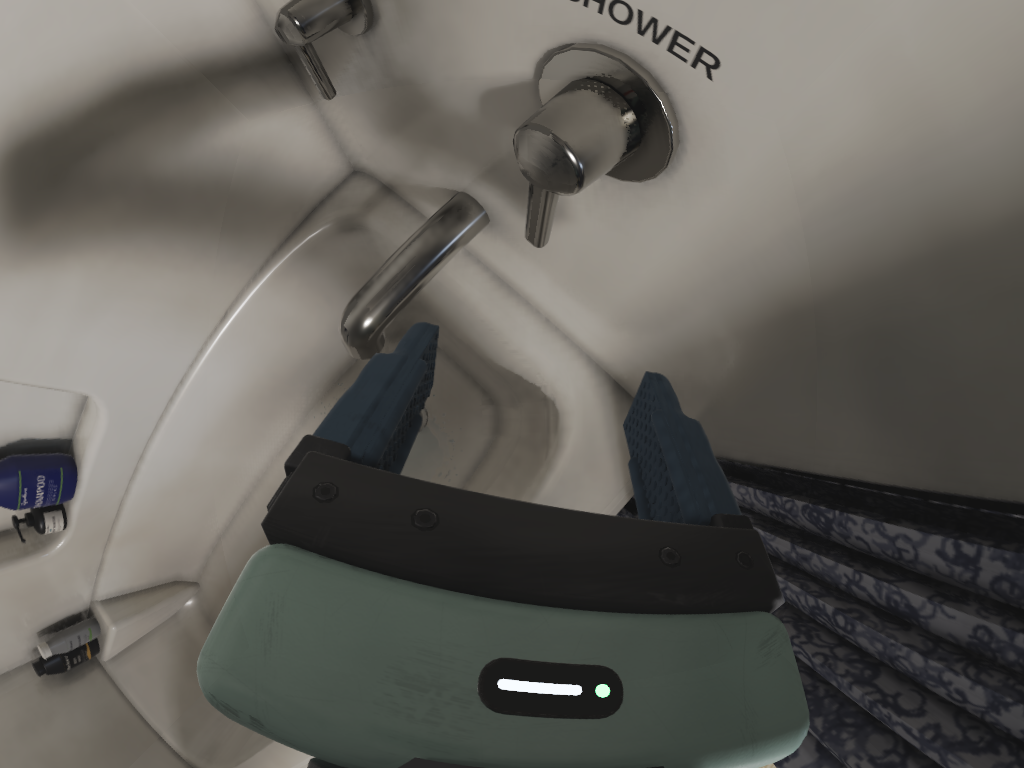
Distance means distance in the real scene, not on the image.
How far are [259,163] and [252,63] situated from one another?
13.1 cm

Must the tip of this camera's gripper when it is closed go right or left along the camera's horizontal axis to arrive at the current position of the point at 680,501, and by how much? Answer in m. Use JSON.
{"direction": "right", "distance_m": 0.034}

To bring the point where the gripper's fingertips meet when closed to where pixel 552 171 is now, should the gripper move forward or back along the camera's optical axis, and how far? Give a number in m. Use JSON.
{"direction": "back", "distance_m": 0.032}

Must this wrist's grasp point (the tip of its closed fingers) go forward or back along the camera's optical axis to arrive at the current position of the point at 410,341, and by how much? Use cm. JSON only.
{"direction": "back", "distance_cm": 2.5}

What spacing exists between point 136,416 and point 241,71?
498mm

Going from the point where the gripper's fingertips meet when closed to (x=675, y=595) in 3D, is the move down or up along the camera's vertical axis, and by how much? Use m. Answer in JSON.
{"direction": "down", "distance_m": 0.037}

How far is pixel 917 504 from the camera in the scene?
172 mm

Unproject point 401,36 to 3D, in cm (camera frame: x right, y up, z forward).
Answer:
(-6.6, 20.7, 16.0)

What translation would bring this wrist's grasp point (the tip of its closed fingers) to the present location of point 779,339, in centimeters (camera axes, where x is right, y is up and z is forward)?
(12.6, 2.0, 1.1)

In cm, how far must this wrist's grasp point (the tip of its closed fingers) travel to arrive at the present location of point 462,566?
10.6

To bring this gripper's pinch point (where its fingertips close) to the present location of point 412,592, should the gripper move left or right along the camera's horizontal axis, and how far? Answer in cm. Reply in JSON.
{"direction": "left", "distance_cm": 2.4}

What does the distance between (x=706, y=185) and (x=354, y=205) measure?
0.50 m

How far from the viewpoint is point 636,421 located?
144 millimetres

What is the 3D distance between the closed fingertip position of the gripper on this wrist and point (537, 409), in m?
0.44

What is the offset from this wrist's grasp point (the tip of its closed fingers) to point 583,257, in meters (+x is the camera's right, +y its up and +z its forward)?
(0.041, 0.088, 0.112)

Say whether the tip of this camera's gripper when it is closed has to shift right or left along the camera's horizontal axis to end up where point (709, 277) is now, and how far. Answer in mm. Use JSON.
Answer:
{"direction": "right", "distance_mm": 90}

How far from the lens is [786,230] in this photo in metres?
0.11

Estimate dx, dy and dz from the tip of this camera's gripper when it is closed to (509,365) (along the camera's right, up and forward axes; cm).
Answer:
(-1.4, 2.6, 43.4)

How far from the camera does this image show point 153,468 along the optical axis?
0.47 m

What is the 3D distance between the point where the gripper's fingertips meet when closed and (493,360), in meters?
0.49
